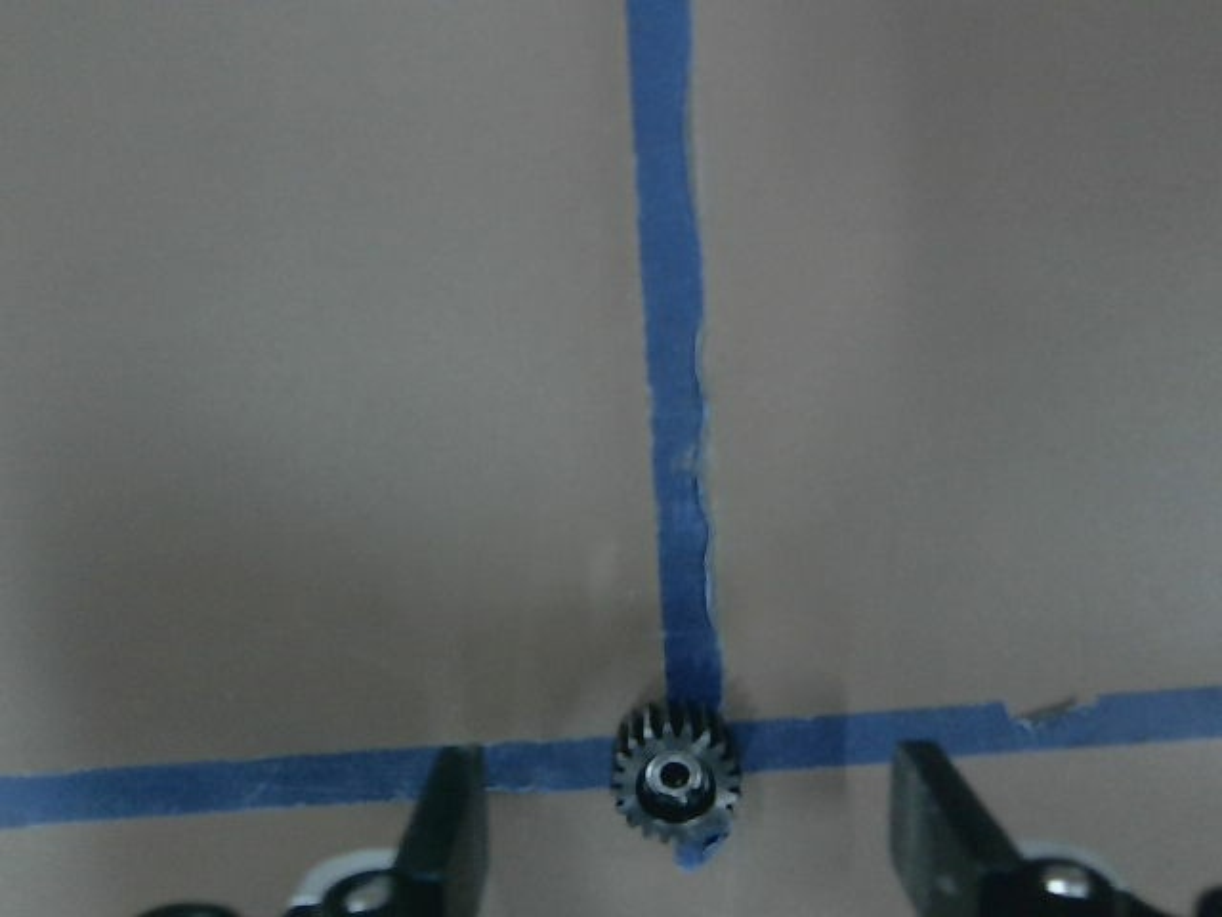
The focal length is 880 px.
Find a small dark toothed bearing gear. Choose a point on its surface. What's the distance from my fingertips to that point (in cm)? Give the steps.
Where the fingertips would meet: at (684, 778), depth ≈ 16.0 cm
Small dark toothed bearing gear: at (676, 778), depth ≈ 15.2 cm
Forward = object depth − fingertip depth = 15.2 − 16.0 = -0.8 cm
Right of the fingertips ≈ -0.2 cm
Down from the fingertips ≈ -0.3 cm
Total distance = √(forward² + right² + down²) = √((-0.8)² + (-0.2)² + (-0.3)²) = 0.9 cm
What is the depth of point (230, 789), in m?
0.156
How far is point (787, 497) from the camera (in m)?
0.148
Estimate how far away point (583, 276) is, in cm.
14.1
